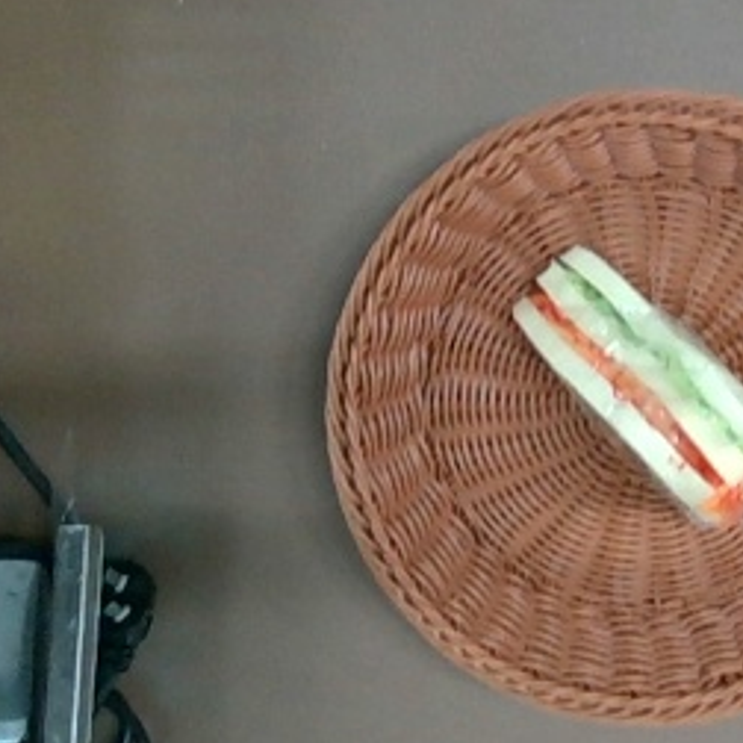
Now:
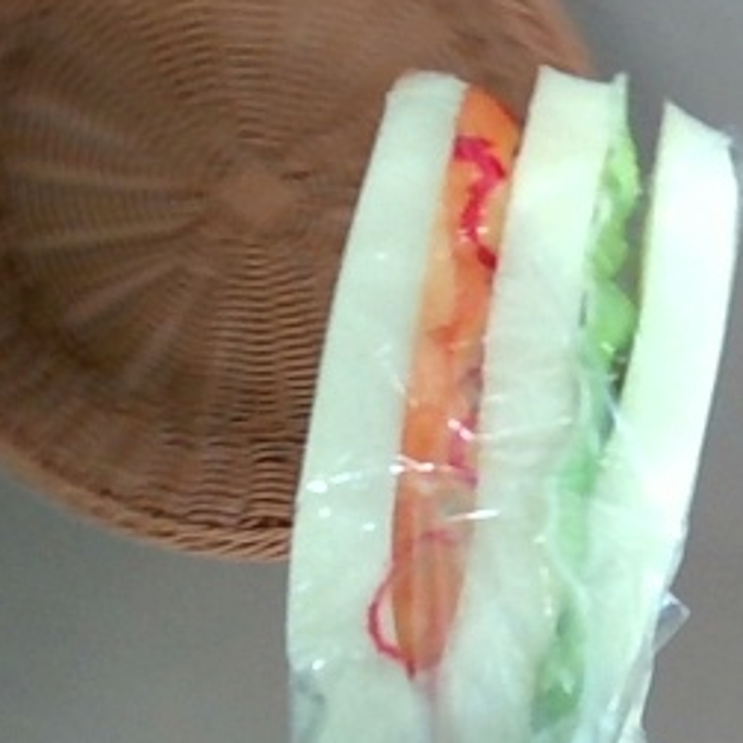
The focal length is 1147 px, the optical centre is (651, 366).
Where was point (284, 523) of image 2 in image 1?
[737, 676]
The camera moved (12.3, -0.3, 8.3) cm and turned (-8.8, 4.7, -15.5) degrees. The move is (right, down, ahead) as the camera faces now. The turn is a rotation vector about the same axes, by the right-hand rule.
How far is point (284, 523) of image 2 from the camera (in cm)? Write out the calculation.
Match in image 1: (737, 676)
Lens distortion: small
Without the rotation = (737, 676) rotated by (8.8, -4.7, 15.5) degrees = (582, 494)
Parallax in x = 582 - 284 = 298 px
Pixels from centre = 582 - 651 = -69 px
Depth = (focal length * move right - pixels from centre * move ahead) / parallax = (1147 * 12.3 - (-69) * 8.3) / 298 = (14108.1 - (-572.7)) / 298 = 14680.8 / 298 = 49.3 cm
